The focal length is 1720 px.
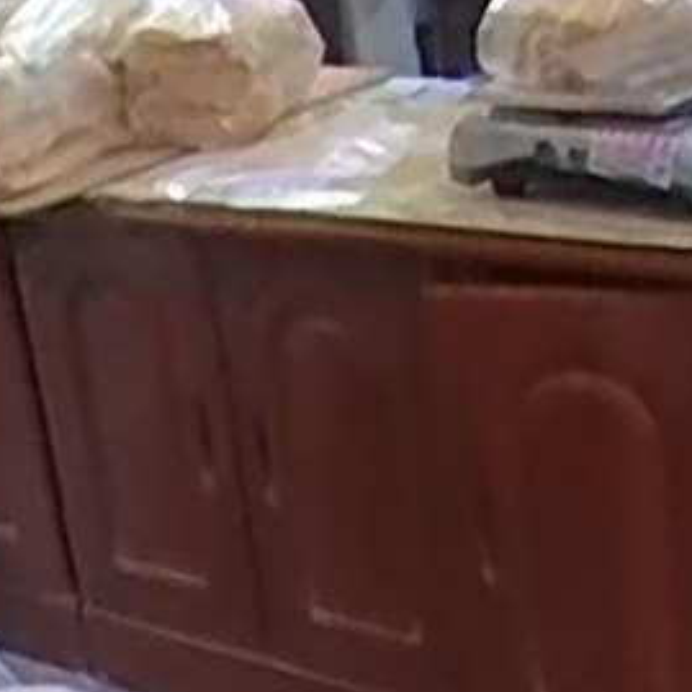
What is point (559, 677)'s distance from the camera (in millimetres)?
1820

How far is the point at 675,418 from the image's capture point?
164.2 centimetres

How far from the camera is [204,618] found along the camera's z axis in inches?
85.77

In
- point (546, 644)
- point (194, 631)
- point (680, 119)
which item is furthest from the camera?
point (194, 631)

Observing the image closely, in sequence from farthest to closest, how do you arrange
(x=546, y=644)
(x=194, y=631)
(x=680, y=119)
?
(x=194, y=631) → (x=546, y=644) → (x=680, y=119)

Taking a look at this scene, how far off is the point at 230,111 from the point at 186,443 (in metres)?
0.401

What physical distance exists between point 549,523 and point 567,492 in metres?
0.047

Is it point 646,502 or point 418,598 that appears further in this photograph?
point 418,598

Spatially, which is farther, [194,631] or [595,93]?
[194,631]

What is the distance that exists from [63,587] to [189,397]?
379mm

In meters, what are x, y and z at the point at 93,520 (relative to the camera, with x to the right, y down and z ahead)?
(-0.325, 0.227, 2.235)

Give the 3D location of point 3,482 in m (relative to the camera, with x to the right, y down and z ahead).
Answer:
(-0.452, 0.182, 2.300)

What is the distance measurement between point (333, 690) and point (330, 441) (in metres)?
0.337

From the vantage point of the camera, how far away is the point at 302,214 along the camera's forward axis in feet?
5.813

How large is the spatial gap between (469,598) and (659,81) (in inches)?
23.04

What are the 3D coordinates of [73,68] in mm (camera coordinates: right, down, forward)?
(-303, -307, 1981)

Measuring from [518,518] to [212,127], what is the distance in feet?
2.104

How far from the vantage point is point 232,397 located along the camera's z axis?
2045 mm

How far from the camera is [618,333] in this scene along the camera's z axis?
1624 mm

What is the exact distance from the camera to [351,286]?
1817mm

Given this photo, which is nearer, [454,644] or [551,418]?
[551,418]

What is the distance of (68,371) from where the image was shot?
219.5 cm

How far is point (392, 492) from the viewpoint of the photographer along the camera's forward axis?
6.230 feet
